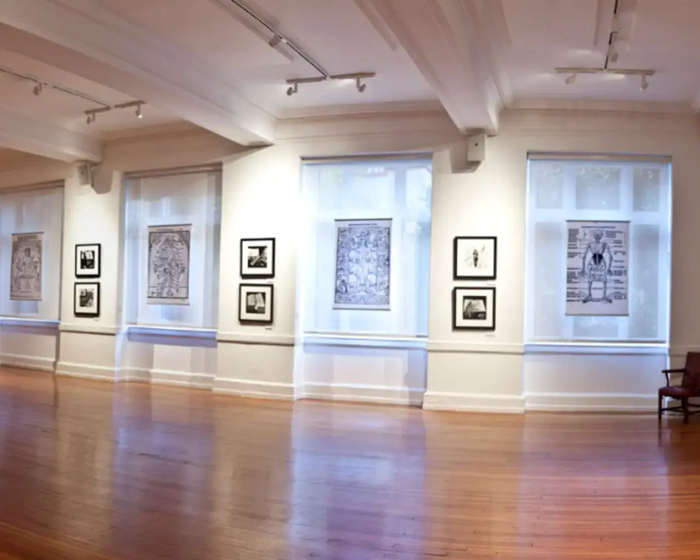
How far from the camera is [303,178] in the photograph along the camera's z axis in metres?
10.5

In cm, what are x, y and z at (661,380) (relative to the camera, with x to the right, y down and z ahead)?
(458, 148, 959)

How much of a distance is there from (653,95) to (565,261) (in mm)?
2591

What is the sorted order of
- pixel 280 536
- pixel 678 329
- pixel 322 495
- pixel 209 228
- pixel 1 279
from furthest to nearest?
pixel 1 279 > pixel 209 228 > pixel 678 329 > pixel 322 495 > pixel 280 536

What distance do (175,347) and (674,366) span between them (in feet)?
26.7

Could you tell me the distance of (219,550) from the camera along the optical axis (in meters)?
4.05

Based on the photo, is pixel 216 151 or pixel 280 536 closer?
pixel 280 536

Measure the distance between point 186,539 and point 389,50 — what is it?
585 centimetres

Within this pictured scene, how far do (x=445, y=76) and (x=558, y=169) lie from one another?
345 centimetres

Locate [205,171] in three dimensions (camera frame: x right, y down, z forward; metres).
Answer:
(-2.49, -1.88, 11.30)

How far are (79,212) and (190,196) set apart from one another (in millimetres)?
2551

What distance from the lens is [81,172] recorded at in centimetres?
1236

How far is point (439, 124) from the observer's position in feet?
31.7

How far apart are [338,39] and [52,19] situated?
118 inches

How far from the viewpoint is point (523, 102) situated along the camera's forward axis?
9391 millimetres

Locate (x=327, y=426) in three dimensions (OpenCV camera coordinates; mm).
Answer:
(-276, 1828, 8141)

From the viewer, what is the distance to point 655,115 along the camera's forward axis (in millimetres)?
9453

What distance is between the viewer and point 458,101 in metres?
8.02

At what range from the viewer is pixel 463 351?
9469mm

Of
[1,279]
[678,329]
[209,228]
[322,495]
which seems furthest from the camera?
[1,279]

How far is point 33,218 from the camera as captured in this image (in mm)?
13719

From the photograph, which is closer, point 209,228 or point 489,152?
point 489,152
